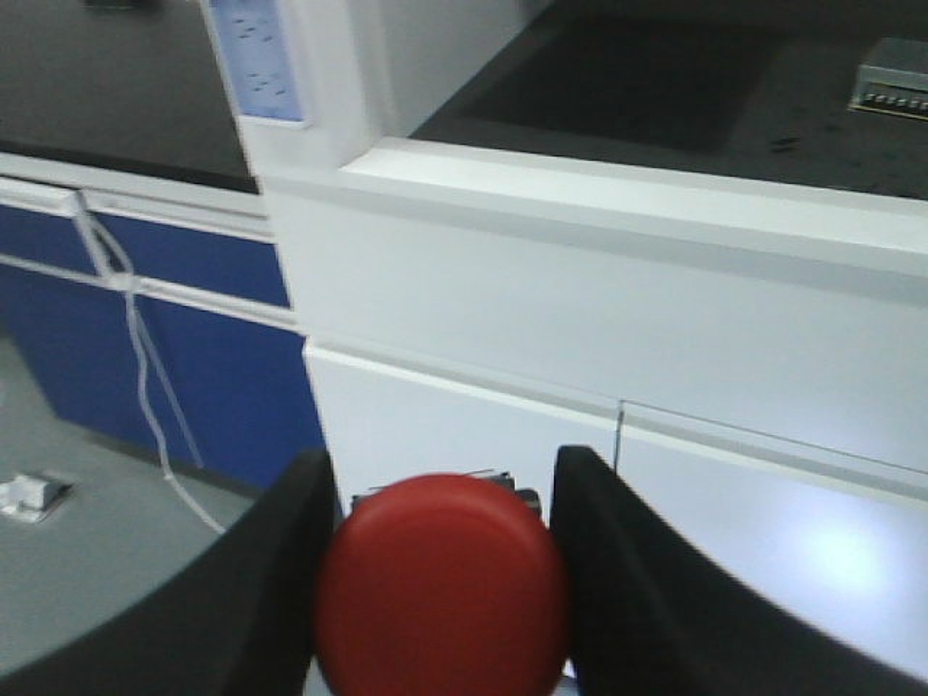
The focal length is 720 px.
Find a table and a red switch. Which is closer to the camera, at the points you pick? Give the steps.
Table: pixel (624, 196), depth ≈ 56.3 cm
Red switch: pixel (438, 587), depth ≈ 9.1 cm
Comparison: 9.1 < 56.3
Answer: red switch
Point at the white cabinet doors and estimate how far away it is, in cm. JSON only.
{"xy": [479, 421], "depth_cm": 78.8}
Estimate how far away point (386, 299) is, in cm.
73.5
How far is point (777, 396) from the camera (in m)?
0.612
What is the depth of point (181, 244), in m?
1.016
